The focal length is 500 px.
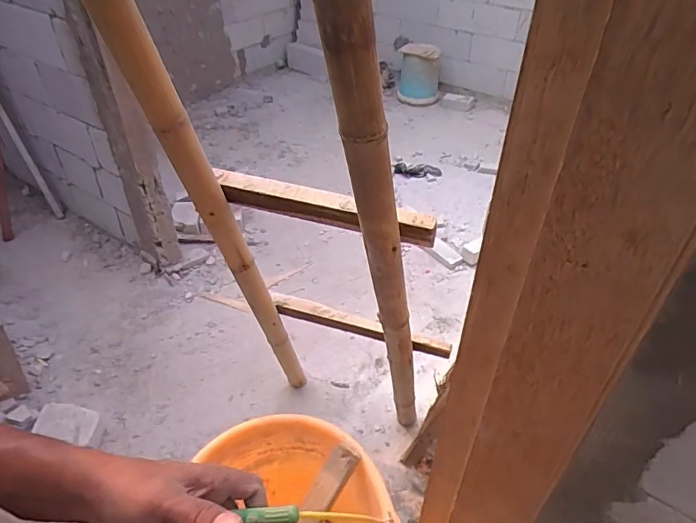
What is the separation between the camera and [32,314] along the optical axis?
1983 millimetres

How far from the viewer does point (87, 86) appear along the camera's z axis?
173.5 centimetres

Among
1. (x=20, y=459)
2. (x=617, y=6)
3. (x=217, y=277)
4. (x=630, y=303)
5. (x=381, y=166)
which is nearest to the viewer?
(x=617, y=6)

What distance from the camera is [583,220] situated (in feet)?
0.88

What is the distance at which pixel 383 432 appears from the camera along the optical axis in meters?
1.58

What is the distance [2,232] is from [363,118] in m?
2.36

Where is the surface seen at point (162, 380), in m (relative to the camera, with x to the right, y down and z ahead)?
(-0.662, 0.423, 1.766)

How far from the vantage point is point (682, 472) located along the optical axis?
24.00 inches

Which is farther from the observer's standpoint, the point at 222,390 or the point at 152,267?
the point at 152,267

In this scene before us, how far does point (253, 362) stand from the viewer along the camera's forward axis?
1.79m

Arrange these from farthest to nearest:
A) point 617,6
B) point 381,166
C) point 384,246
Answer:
point 384,246 > point 381,166 > point 617,6

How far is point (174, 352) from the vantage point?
1.85 m

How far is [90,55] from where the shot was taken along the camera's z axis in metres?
1.59

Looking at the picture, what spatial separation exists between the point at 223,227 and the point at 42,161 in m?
1.70

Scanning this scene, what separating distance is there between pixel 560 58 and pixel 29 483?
0.46m

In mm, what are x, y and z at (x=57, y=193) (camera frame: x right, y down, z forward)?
(-1351, -316, 2305)

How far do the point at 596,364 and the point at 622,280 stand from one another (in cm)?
7.0

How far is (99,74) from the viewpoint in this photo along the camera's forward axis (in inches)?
64.40

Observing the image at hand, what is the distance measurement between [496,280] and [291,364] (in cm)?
131.6

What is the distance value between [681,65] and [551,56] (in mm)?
59

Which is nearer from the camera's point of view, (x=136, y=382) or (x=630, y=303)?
(x=630, y=303)

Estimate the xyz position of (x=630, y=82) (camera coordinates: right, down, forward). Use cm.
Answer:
(12.6, -8.0, 22.1)

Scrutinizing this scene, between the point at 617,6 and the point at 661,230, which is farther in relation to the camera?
the point at 661,230
